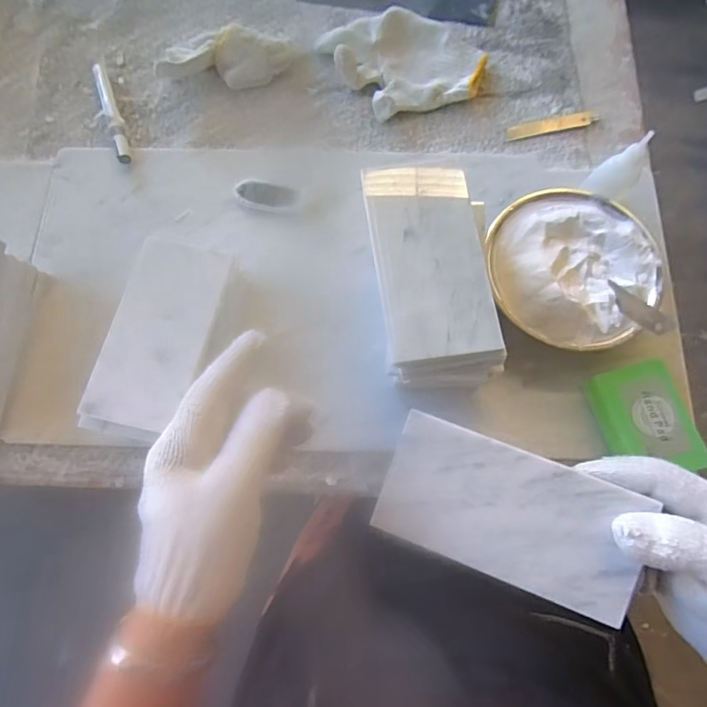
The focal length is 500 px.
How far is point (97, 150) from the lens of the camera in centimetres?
51.7

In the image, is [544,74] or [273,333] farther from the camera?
[544,74]

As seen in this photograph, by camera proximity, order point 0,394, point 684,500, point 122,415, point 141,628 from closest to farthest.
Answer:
point 141,628
point 684,500
point 122,415
point 0,394

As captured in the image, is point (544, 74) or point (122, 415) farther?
point (544, 74)

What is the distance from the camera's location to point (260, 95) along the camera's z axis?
1.764 feet

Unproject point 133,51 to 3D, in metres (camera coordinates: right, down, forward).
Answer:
(-0.251, -0.344, 0.563)

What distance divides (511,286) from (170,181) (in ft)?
1.15

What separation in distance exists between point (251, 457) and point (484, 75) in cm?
48.2

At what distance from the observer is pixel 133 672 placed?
0.814 ft

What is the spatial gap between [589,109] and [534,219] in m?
0.19

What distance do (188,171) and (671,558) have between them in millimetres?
507

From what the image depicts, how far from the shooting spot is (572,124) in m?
0.52

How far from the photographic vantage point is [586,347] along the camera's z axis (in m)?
0.41

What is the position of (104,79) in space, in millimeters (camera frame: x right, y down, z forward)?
(-269, -295, 533)

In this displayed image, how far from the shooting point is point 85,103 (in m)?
0.54

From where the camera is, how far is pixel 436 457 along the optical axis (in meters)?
0.31

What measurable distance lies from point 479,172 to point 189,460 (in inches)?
15.89

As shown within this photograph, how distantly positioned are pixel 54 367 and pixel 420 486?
1.134 feet

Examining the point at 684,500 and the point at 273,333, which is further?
the point at 273,333

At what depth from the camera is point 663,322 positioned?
376 mm

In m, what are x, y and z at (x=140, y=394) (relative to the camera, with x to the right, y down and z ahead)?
(-0.161, 0.031, 0.377)

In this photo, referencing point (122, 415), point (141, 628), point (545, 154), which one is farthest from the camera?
point (545, 154)

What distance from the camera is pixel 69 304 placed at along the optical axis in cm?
46.2
